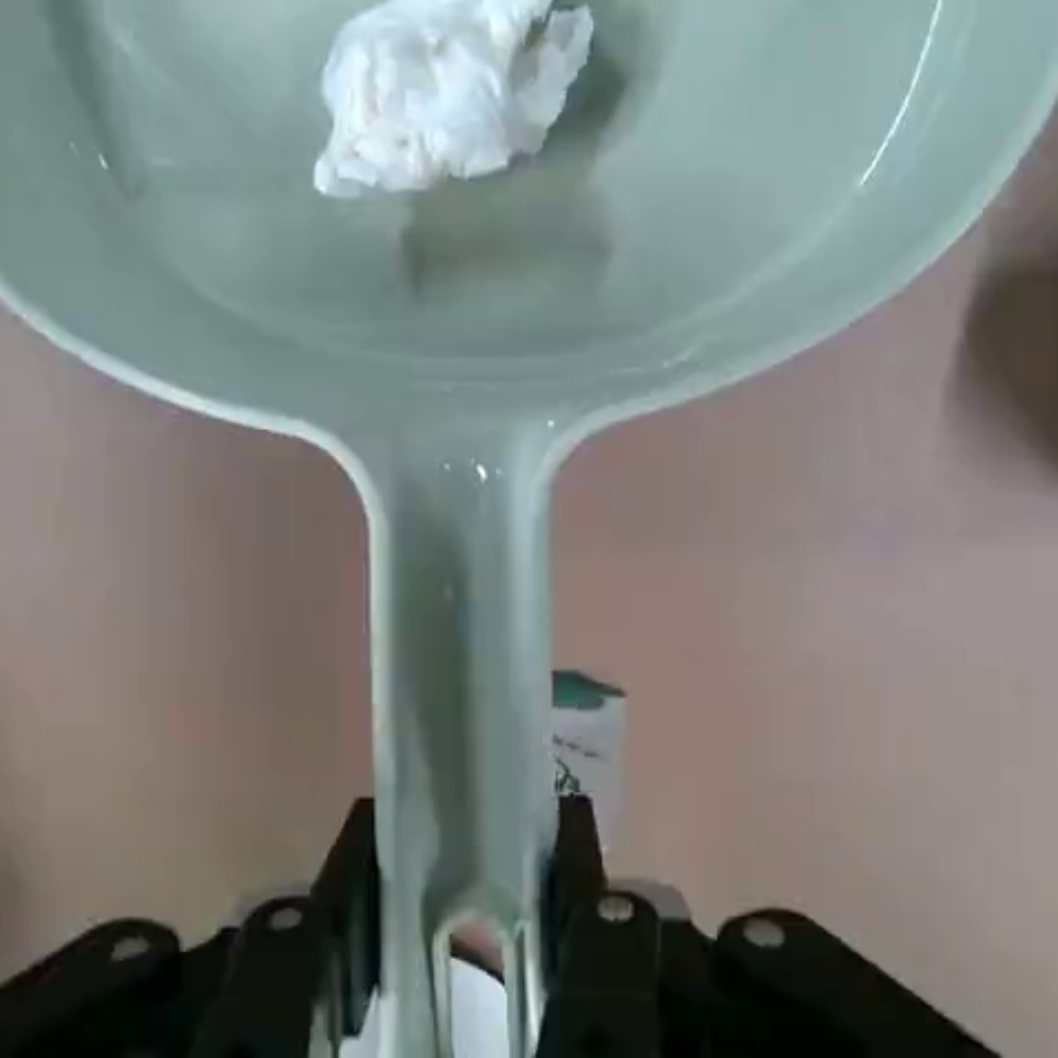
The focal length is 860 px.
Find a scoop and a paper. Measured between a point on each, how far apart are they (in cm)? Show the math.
Scoop: pixel (755, 162), depth ≈ 18.7 cm
Paper: pixel (441, 85), depth ≈ 19.5 cm
Difference in the image plane ≈ 7.3 cm
Depth difference = 19.5 - 18.7 = 0.8 cm
Distance = sqrt(difference in the image plane^2 + depth difference^2) = sqrt(7.3^2 + 0.8^2) = 7.3 cm
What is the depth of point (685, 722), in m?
0.482
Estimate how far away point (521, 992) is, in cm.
13.6
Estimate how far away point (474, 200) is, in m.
0.199
